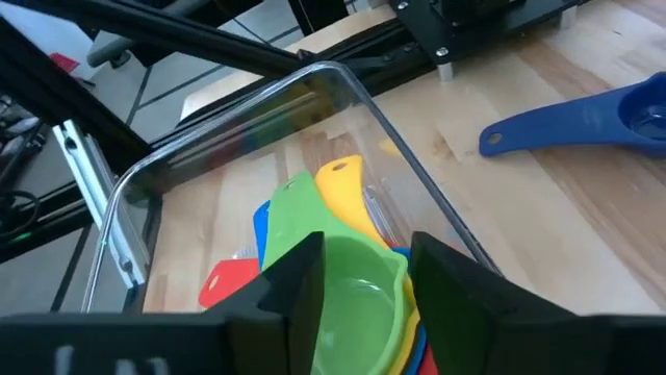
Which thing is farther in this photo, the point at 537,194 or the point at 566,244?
the point at 537,194

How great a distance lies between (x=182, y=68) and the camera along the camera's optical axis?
9.133ft

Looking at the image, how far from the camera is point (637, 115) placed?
0.210 metres

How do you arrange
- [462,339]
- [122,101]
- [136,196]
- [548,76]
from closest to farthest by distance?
[462,339], [548,76], [136,196], [122,101]

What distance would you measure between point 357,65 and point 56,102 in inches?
10.14

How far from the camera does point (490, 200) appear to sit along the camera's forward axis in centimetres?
22.1

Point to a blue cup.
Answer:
(261, 221)

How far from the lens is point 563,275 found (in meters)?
0.180

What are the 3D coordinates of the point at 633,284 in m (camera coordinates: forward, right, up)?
(0.166, 0.147, -0.047)

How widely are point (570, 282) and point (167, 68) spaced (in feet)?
11.010

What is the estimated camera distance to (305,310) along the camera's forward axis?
7.2 centimetres

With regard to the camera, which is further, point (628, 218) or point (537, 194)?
point (537, 194)

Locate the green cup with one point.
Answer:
[358, 302]

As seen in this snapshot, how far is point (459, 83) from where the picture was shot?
0.295 m

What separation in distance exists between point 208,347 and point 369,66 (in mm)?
310

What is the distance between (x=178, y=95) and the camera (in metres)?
2.477

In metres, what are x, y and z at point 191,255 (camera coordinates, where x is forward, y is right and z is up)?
(0.295, -0.126, -0.058)

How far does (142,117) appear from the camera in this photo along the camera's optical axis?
244.5 centimetres

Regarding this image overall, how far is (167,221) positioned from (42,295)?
1875 millimetres
